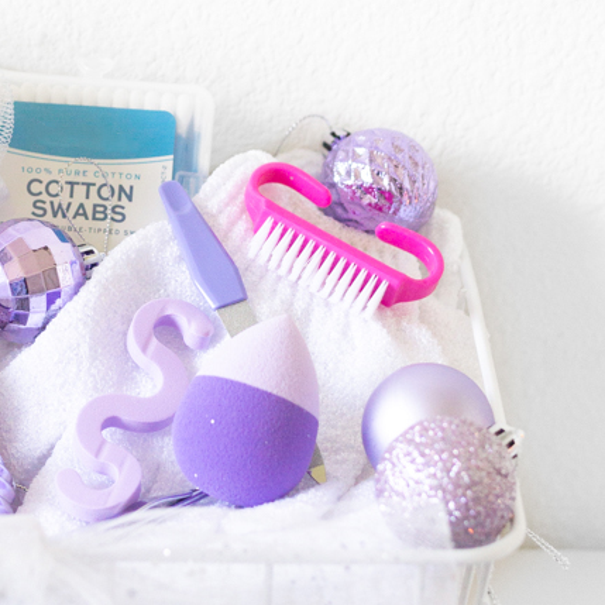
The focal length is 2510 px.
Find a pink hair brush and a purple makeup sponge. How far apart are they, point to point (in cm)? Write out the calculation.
Pink hair brush: pixel (330, 251), depth ≈ 84.0 cm
Purple makeup sponge: pixel (250, 419), depth ≈ 75.8 cm
Offset across the image ≈ 5.4 cm
Depth offset = 84.0 - 75.8 = 8.2 cm
Straight-line distance = sqrt(offset across the image^2 + depth offset^2) = sqrt(5.4^2 + 8.2^2) = 9.8 cm
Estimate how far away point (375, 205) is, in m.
0.862
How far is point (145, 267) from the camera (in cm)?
84.3
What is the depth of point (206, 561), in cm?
73.6
